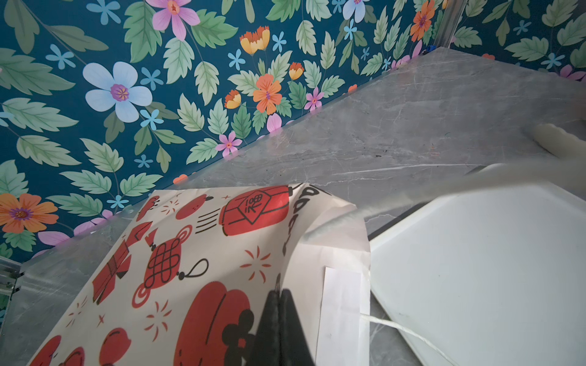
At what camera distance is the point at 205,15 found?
1.082ft

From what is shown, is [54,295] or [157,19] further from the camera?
[54,295]

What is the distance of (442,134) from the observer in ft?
1.306

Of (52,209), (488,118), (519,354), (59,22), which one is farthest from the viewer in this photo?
(488,118)

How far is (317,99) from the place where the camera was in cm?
53.3

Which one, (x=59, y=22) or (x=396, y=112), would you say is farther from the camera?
(x=396, y=112)

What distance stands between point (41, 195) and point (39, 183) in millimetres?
25

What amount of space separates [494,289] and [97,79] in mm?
590

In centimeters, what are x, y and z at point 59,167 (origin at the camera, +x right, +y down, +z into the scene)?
(-37.2, -3.0, 34.3)

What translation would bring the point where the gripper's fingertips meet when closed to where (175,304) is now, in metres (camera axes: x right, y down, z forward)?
(-0.079, 0.033, 0.061)

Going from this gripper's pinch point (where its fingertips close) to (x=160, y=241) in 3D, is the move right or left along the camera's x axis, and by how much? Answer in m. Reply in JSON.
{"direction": "left", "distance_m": 0.121}

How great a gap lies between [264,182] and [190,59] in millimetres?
237

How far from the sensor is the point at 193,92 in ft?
1.255

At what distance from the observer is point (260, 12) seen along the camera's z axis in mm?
365

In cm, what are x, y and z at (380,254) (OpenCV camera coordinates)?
(13.6, 8.8, 27.9)

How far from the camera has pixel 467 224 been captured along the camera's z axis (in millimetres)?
286

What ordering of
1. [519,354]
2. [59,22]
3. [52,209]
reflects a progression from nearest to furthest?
[519,354] < [59,22] < [52,209]

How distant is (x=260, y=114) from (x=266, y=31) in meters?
0.149

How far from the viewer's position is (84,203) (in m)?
0.394

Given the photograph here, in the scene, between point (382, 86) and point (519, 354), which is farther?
point (382, 86)

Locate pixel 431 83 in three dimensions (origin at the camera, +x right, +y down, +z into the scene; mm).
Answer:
(372, -237, 505)

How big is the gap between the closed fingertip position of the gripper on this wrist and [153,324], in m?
0.123

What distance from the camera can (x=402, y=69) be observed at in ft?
1.851

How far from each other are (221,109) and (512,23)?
0.744 meters

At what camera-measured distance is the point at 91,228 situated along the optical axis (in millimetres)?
420

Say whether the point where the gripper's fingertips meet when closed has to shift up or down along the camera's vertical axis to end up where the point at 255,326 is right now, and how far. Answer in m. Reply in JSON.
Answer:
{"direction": "down", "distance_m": 0.027}

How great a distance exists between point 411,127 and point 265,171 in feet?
1.035
